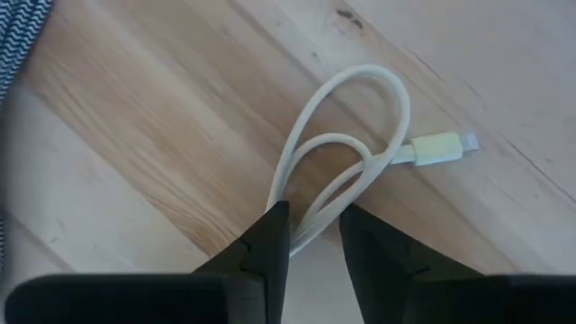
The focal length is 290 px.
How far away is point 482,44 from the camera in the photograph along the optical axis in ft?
0.315

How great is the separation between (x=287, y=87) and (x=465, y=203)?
2.91 inches

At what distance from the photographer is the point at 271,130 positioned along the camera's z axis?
105mm

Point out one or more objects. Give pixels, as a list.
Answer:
- small cable (346, 172)

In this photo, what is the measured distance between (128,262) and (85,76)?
72 mm

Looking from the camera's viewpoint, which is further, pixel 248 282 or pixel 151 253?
pixel 151 253

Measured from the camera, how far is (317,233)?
10.6 cm

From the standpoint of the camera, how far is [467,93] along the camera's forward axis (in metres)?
0.098

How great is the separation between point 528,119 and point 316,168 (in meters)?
0.072

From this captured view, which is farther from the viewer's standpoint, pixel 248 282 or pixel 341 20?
pixel 341 20

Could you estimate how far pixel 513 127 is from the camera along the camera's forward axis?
0.321ft

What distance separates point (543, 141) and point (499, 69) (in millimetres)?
28

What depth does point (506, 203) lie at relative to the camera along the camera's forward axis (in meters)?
0.101

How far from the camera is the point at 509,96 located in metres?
0.097

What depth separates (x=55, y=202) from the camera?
11.5cm

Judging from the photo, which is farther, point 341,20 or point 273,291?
point 341,20

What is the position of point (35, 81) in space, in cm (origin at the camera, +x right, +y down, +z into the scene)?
(-9.5, -3.1, 11.0)

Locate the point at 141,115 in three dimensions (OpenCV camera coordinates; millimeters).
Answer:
(-54, -18, 108)
